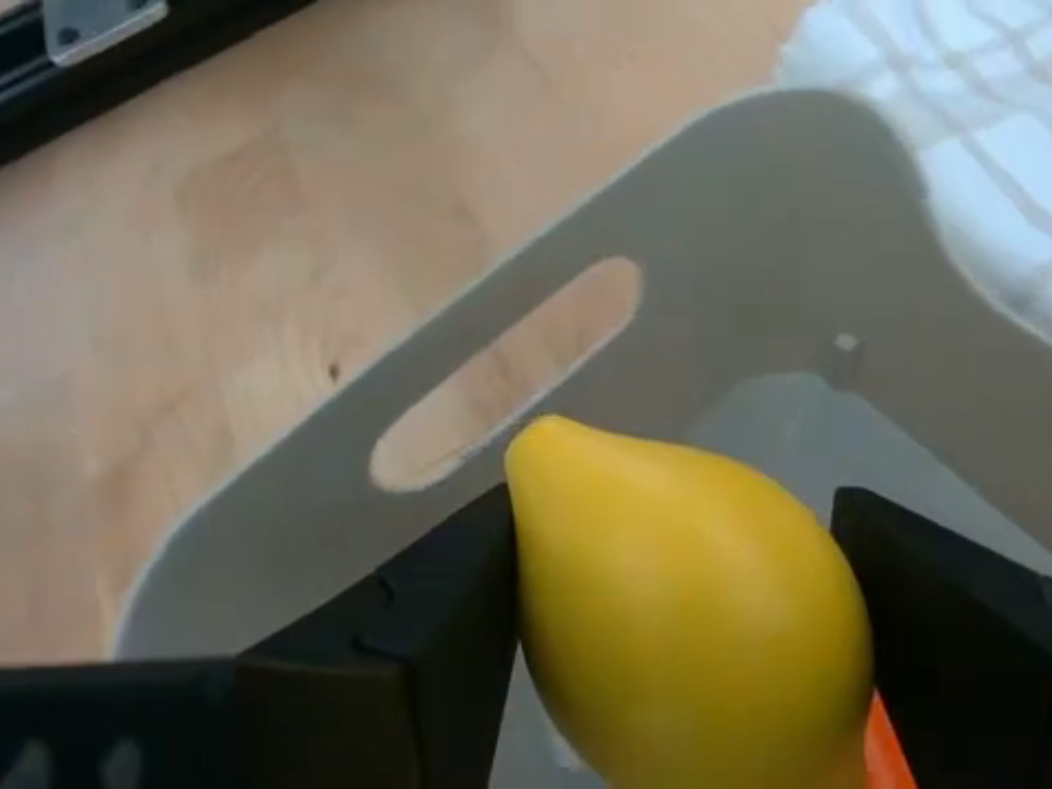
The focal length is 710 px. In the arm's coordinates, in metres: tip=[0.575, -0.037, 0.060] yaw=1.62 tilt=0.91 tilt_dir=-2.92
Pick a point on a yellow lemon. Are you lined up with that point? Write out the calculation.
Yellow lemon: pixel (676, 592)
Going straight down, the gripper lands at: (693, 525)
Error right in the picture: about 0.001 m
Error up in the picture: about -0.018 m
Picture right, in the arm's axes = (cos(yaw), sin(yaw)) = (cos(1.62), sin(1.62)) = (-0.049, 0.999)
Picture up, in the arm's axes = (-sin(yaw), cos(yaw)) = (-0.999, -0.049)
Move = error right * picture right + error up * picture up = 0.001 * (-0.049, 0.999) + (-0.018) * (-0.999, -0.049) = (0.018, 0.002) m
Goal = tip + move = (0.575, -0.037) + (0.018, 0.002) = (0.593, -0.035) m
Distance to move = sqrt(0.018^2 + 0.002^2) = 0.018 m
Lined up (within 0.02 m)? 0.018 < 0.02, so yes
